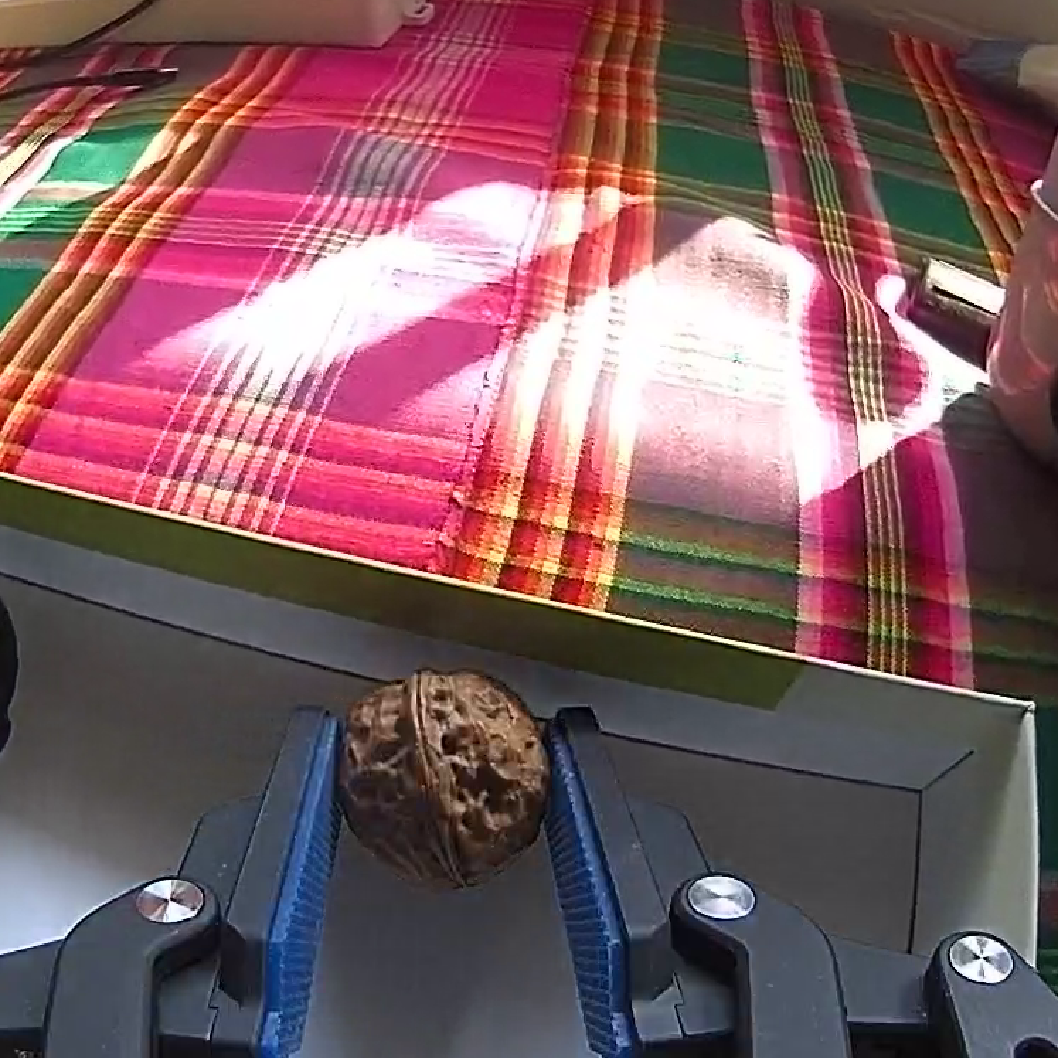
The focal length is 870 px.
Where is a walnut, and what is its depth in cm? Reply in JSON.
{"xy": [442, 789], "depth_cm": 10.4}
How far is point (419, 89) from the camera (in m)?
0.277
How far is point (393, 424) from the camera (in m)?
0.183
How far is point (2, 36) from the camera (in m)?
0.329
